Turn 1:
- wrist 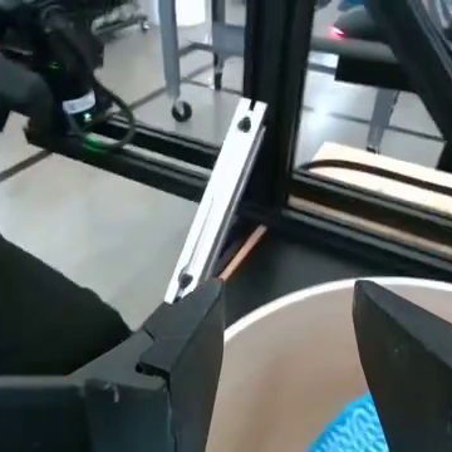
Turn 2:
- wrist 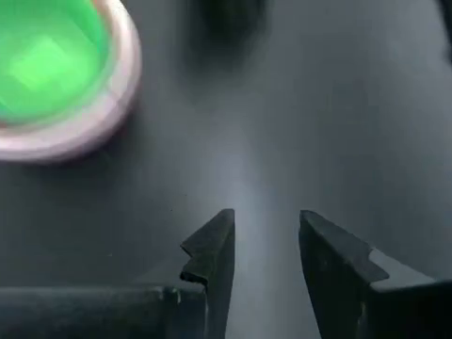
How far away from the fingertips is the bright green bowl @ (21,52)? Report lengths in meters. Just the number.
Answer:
0.305
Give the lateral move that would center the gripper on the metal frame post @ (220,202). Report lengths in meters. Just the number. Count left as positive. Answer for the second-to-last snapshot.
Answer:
0.027
